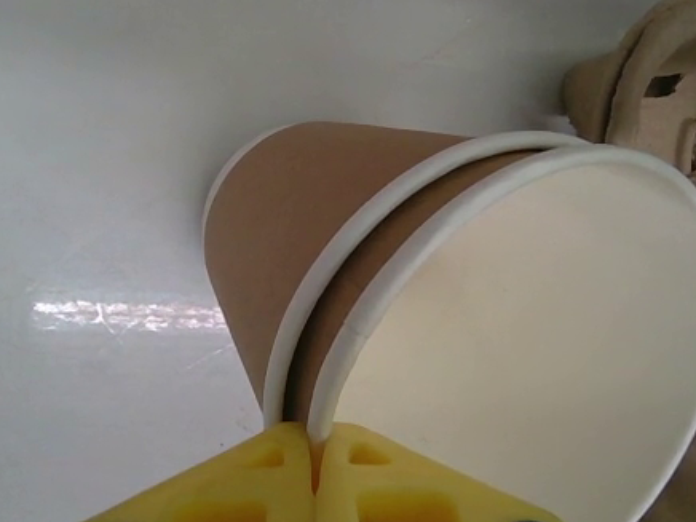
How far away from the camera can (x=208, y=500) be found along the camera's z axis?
0.235 ft

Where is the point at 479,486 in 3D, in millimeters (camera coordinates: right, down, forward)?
(15, 26, 75)

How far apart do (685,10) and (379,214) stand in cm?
12.3

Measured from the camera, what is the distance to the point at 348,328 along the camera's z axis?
8.2cm

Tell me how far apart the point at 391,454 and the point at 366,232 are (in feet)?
0.100

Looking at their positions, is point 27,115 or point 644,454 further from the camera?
point 27,115

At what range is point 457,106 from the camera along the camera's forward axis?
20.4cm

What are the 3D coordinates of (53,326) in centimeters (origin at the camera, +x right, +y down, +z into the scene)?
(-8.8, 2.0, 18.3)

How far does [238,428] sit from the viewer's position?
21.8 centimetres

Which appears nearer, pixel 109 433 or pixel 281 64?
pixel 281 64

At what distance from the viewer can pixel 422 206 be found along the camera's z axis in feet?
0.299

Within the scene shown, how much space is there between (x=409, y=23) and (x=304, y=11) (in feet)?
0.110

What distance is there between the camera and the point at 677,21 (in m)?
0.162

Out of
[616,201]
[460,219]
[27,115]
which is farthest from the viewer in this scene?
[27,115]

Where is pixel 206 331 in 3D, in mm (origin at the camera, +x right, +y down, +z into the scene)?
(-46, 22, 201)

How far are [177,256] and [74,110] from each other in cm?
5.2

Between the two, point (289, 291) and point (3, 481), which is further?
point (3, 481)

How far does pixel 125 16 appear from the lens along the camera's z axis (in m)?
0.161

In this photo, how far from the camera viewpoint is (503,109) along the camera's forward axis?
0.211 metres

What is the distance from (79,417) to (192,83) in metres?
0.111

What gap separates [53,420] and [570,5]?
213 mm

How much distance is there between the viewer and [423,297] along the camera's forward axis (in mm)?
149

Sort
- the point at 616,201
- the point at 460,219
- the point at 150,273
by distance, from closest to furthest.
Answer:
1. the point at 460,219
2. the point at 616,201
3. the point at 150,273
